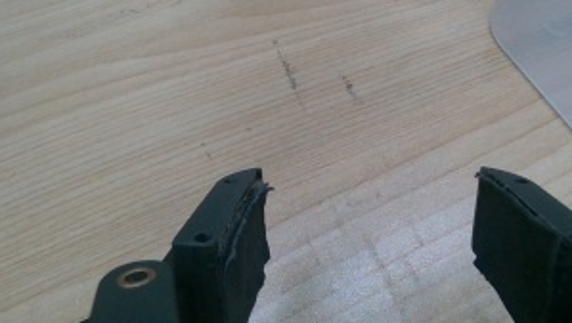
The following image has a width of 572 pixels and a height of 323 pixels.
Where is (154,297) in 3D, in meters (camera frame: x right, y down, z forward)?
(-0.019, 0.020, 0.063)

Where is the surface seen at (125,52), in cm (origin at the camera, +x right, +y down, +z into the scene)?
(-7.3, -5.0, 20.0)

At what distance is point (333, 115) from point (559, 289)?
0.11 metres

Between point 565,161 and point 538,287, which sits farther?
point 565,161

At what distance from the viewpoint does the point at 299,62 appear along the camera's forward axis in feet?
0.60

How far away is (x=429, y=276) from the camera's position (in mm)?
132

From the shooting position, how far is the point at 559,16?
15.6 centimetres

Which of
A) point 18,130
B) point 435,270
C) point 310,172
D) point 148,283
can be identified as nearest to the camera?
point 148,283

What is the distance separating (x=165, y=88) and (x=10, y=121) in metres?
0.07

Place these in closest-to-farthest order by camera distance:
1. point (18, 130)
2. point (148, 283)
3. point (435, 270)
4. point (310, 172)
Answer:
1. point (148, 283)
2. point (435, 270)
3. point (310, 172)
4. point (18, 130)

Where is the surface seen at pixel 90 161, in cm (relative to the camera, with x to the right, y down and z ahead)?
(-7.8, 0.0, 17.4)

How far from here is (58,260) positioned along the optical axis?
0.511ft

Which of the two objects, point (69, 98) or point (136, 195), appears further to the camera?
point (69, 98)

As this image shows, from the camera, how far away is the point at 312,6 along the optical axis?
0.645ft

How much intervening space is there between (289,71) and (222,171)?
0.05 m

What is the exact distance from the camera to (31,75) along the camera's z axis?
0.20m

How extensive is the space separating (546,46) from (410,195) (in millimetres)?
85

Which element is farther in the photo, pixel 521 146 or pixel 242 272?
pixel 521 146

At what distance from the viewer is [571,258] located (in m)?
0.06

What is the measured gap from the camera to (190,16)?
20.5 centimetres

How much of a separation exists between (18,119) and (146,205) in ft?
0.25

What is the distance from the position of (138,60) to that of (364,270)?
0.452ft

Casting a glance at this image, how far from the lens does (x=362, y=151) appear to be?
157mm
